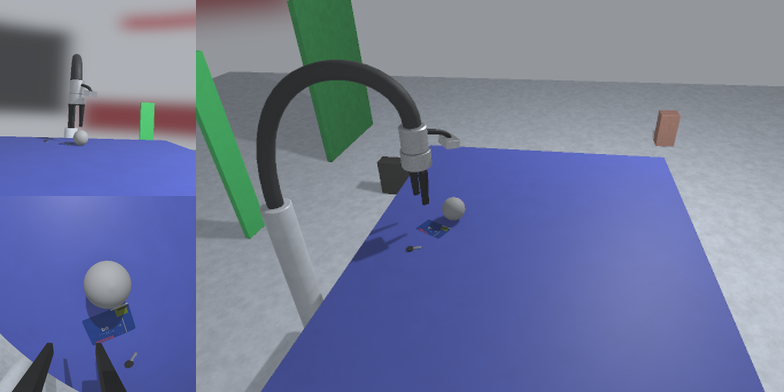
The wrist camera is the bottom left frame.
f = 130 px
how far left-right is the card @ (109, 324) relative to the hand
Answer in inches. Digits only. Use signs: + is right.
+2.3

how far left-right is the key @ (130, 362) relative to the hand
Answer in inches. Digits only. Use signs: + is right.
+4.3

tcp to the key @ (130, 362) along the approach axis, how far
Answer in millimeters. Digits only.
63

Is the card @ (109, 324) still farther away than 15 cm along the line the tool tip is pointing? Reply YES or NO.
NO.

